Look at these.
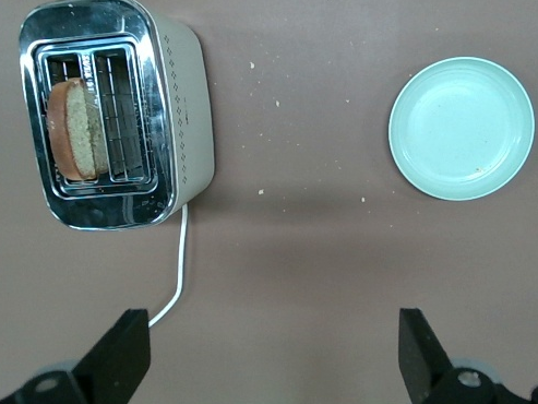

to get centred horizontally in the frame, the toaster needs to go right.
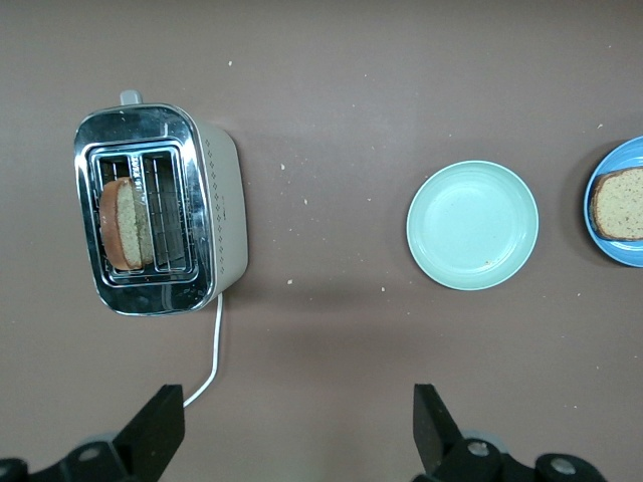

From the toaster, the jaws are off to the right as seen in the photo.
